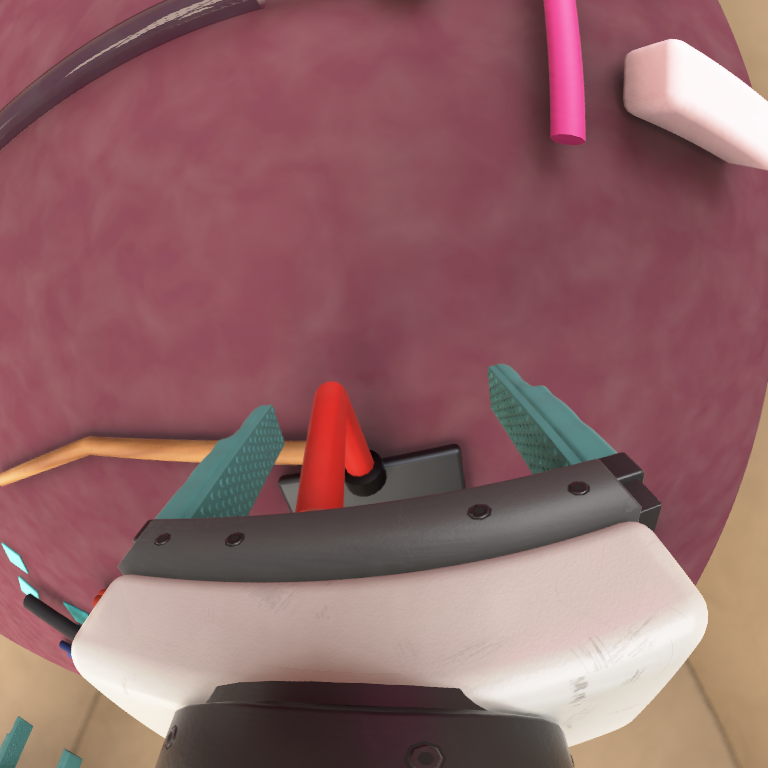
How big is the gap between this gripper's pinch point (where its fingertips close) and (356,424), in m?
0.021

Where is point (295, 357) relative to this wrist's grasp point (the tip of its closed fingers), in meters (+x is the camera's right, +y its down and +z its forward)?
(-0.053, -0.028, 0.036)

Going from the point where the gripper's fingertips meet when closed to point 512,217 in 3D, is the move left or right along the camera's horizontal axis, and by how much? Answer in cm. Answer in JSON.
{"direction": "right", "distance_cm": 7.6}

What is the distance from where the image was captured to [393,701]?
0.099ft

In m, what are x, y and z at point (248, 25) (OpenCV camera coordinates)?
(-0.084, -0.223, 0.140)

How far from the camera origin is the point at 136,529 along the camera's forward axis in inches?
11.17

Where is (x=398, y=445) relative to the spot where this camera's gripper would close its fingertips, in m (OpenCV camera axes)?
(0.011, 0.029, 0.060)

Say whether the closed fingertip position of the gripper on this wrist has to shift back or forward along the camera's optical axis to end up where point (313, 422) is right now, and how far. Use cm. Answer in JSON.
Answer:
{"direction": "back", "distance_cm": 2.3}

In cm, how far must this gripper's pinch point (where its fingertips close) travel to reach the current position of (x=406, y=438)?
6.5

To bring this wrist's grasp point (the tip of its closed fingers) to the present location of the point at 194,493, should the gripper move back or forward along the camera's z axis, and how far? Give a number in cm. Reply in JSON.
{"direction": "back", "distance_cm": 7.7}

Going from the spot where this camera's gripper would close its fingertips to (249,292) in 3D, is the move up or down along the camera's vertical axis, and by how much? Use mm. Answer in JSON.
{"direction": "up", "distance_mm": 67}

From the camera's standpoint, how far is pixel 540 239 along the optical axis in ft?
0.639

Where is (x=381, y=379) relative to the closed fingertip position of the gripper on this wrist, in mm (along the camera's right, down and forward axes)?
(0, -15, 42)

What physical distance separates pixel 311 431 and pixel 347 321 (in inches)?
3.20

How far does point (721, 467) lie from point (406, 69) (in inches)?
17.67

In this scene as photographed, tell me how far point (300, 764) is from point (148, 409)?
10.74 inches

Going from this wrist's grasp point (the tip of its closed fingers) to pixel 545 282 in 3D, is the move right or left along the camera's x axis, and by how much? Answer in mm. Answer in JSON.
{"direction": "right", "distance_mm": 100}

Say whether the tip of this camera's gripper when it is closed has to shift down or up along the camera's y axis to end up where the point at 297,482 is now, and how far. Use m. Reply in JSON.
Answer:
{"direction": "down", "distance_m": 0.056}

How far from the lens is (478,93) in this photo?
16.2 centimetres

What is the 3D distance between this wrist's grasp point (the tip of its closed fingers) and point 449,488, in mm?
97
